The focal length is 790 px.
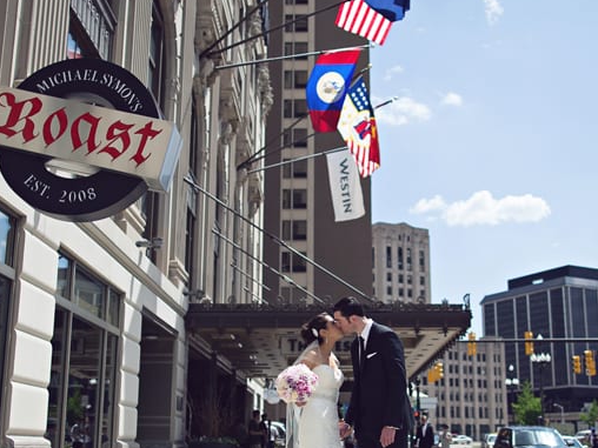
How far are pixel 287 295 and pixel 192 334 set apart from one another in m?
43.8

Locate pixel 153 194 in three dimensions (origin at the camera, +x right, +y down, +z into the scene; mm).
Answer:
(-3292, -661, 18106)

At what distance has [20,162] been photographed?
8.12 metres

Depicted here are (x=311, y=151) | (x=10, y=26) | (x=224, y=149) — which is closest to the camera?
(x=10, y=26)

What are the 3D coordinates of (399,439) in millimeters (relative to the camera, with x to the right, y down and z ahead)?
(760, 1626, 5921)

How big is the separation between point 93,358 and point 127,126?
21.1ft

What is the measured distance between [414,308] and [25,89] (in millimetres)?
14358

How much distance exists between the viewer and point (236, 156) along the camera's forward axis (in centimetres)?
3154

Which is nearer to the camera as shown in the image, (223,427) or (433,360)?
(223,427)

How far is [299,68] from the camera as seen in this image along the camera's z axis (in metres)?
76.3

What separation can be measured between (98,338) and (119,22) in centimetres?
585

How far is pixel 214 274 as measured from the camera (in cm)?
2684

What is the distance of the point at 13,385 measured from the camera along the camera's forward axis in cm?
946

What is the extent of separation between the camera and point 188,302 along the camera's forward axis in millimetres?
21143

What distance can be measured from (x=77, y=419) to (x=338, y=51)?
1374 centimetres

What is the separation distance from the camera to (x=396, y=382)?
6085mm

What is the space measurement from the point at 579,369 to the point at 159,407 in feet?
124

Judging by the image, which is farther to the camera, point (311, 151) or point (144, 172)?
point (311, 151)

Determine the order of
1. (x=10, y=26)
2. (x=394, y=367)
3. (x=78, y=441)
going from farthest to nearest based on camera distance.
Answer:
1. (x=78, y=441)
2. (x=10, y=26)
3. (x=394, y=367)

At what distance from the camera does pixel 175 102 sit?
19415mm

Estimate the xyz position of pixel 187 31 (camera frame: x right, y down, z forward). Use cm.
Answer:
(-292, -507, 2109)

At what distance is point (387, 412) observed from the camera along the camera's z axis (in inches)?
239

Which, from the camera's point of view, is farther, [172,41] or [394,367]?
[172,41]
